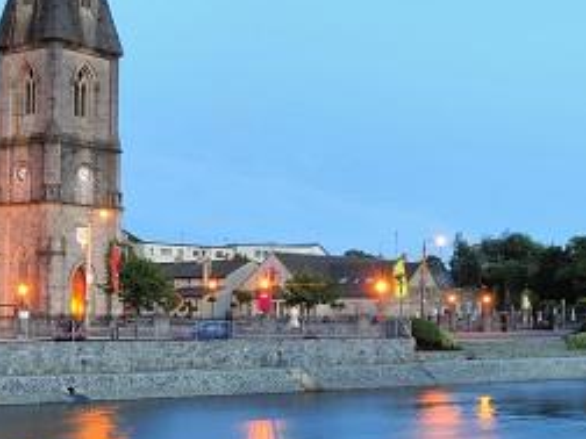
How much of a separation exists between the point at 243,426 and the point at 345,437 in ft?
15.1

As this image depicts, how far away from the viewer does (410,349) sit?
77597 millimetres

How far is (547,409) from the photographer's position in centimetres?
6441

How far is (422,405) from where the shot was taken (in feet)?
214

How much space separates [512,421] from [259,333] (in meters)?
20.3

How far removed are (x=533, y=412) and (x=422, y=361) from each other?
14.9 m

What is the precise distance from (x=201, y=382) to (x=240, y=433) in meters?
14.2

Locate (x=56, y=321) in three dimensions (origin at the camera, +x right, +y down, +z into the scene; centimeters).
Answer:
(-1066, 463, 7521)

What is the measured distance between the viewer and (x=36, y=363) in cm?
6129

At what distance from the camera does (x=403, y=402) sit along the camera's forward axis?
66.1m

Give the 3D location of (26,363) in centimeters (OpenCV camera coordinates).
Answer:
(-973, 527, 6092)

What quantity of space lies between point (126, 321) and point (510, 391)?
725 inches

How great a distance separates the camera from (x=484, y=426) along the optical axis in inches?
2223

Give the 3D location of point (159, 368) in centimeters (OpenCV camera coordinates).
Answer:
(-528, 589, 6582)

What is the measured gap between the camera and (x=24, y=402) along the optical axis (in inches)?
2327

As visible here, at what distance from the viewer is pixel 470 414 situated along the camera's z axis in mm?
61255

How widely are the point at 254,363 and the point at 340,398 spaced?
4.22 meters

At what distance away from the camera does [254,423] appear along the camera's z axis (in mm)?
55598
